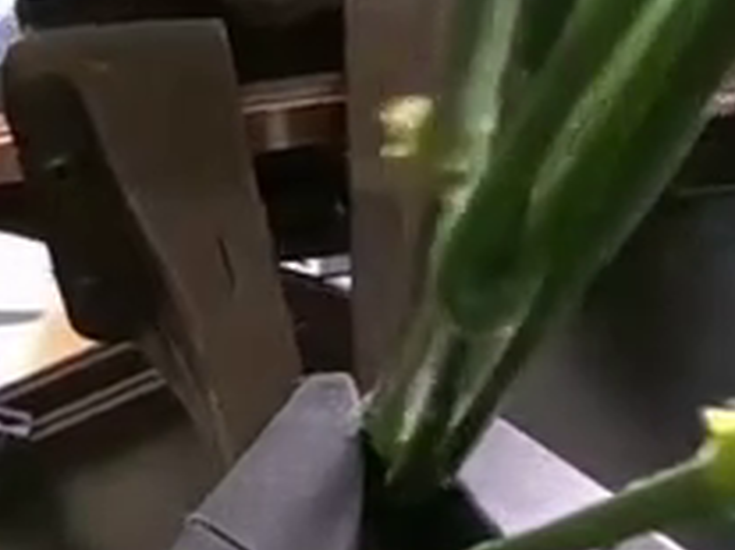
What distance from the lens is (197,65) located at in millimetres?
150

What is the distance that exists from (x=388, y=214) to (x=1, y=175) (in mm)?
58

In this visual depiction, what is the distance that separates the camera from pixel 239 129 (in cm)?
15.0

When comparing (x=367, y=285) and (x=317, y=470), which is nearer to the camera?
(x=317, y=470)

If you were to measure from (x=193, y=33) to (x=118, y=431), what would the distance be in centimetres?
49.3

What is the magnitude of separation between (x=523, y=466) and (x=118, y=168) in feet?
0.260

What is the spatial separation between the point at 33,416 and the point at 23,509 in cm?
6.0

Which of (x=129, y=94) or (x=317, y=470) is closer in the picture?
(x=317, y=470)

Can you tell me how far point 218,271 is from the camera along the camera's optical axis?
0.474ft

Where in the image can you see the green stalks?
(623, 12)

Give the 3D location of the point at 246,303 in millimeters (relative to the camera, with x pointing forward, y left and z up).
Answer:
(144, 15, -3)

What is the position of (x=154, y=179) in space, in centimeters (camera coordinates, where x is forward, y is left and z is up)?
(14.7, 2.8, 1.2)

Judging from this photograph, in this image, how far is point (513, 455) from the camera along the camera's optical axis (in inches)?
3.43

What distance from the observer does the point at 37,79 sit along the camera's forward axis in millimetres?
146

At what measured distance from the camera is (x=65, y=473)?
2.001 feet

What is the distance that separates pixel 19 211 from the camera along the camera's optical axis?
171 mm

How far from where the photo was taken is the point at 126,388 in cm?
62.5
